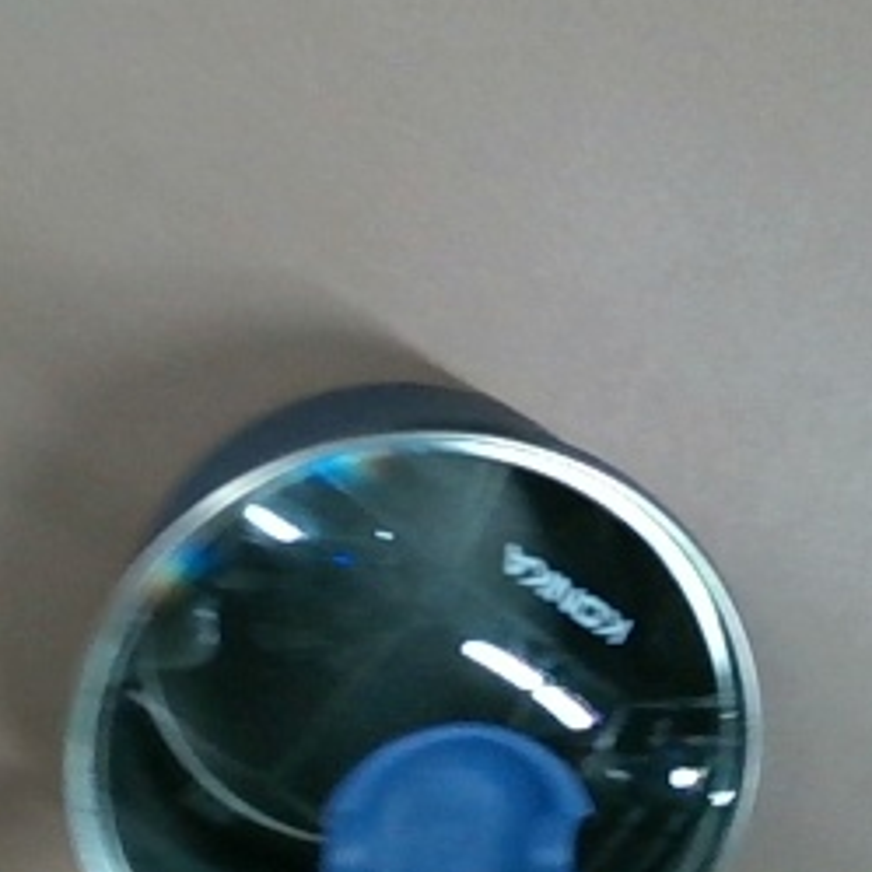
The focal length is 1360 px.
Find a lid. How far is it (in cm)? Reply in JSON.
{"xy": [485, 835], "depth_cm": 29.2}
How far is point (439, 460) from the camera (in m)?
0.35
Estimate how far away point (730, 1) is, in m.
0.38
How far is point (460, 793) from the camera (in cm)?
29.0
